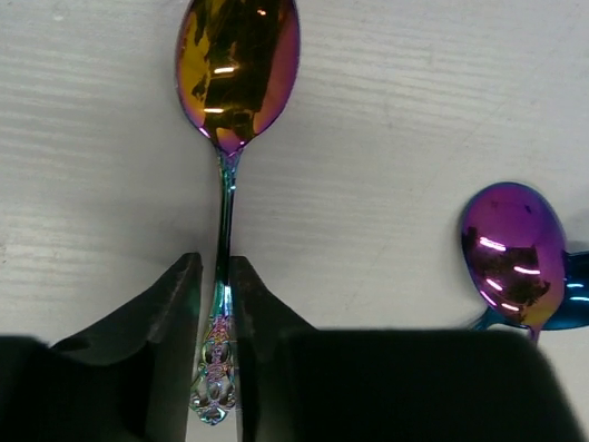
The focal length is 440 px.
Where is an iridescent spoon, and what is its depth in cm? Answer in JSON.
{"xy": [510, 232], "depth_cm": 15.4}
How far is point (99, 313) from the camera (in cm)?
15.1
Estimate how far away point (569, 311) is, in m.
0.162
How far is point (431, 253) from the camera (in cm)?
16.5
